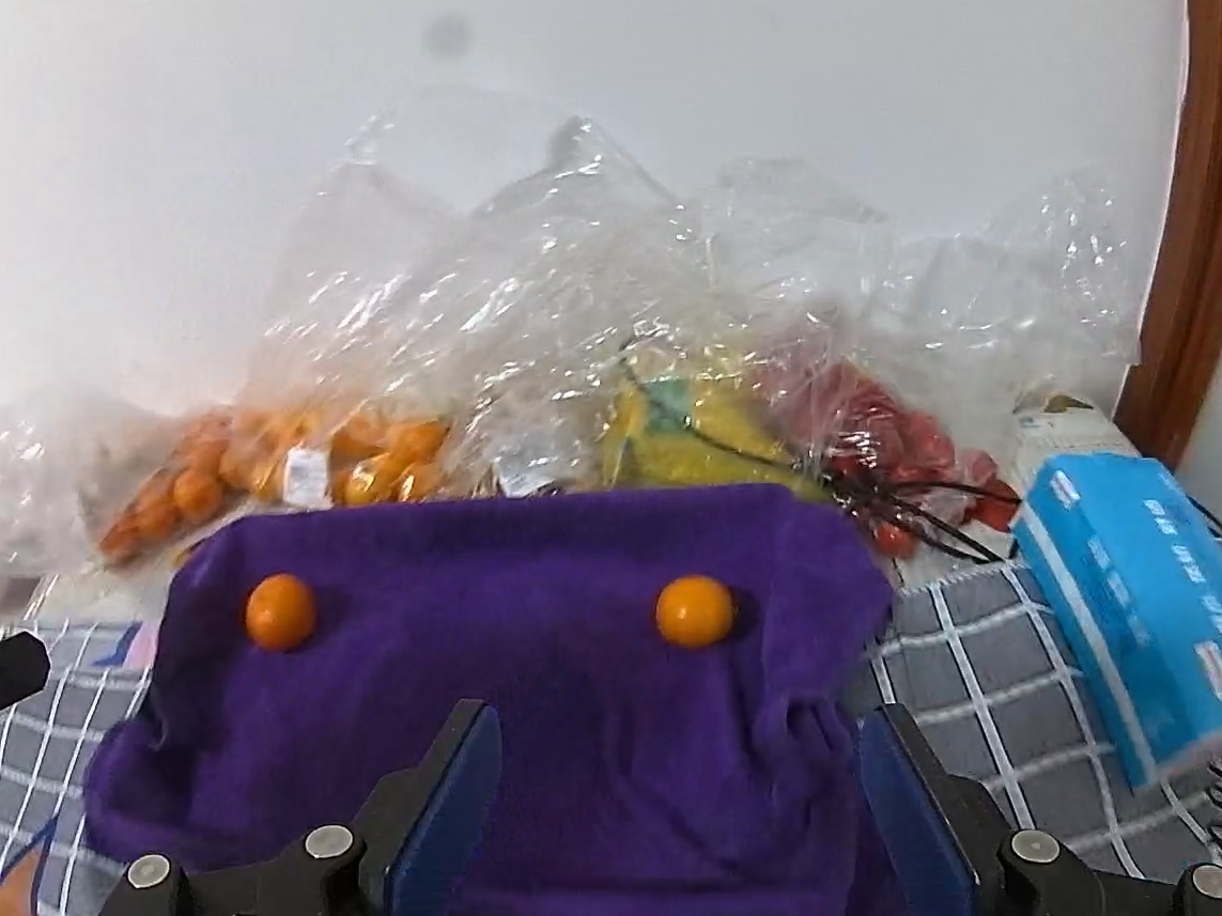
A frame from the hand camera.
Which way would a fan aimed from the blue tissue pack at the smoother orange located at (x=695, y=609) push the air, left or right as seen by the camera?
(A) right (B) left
B
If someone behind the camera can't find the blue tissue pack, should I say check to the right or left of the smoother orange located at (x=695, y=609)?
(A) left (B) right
B
